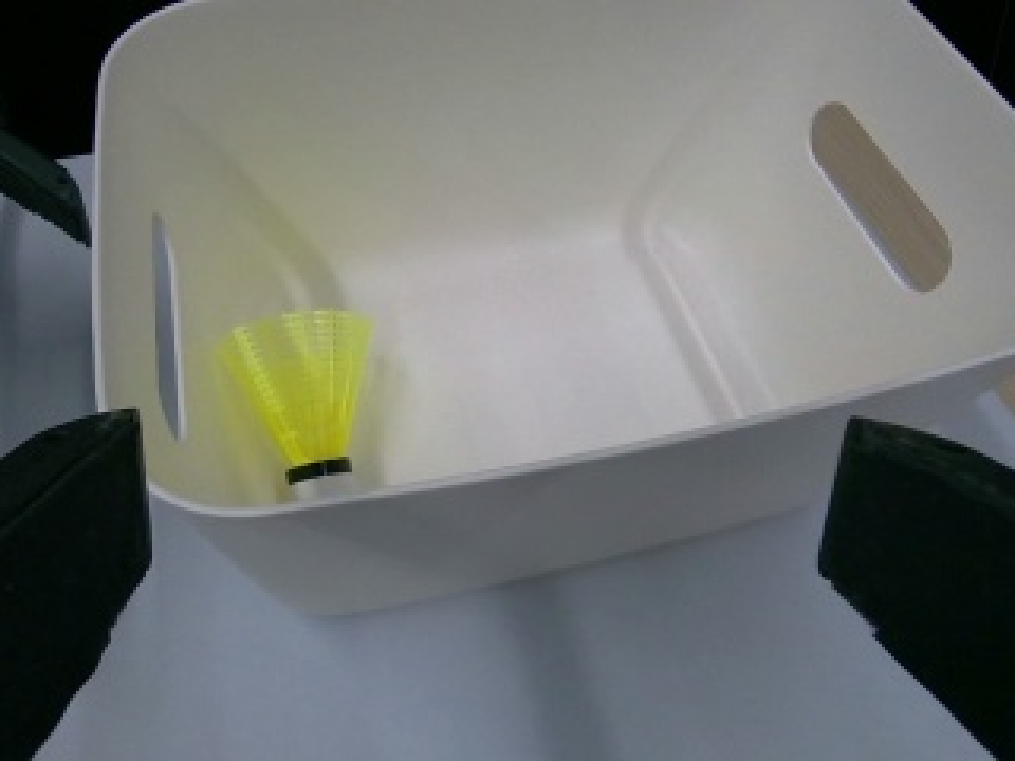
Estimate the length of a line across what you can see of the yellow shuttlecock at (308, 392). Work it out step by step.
Real size ≈ 6.0 cm
Edge pixels: (289, 312), (325, 463)
Size in the image = √((325 - 289)² + (463 - 312)²) = 155 px
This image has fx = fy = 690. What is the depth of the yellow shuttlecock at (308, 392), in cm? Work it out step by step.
Distance = focal length · real size / size in the image = 690 · 6.0 / 155 = 26.7 cm
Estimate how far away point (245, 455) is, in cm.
25.2
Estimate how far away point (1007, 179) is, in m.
0.20
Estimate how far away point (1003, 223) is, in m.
0.20
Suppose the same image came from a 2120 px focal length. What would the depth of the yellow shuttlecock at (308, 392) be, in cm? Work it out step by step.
Distance = focal length · real size / size in the image = 2120 · 6.0 / 155 = 82.1 cm
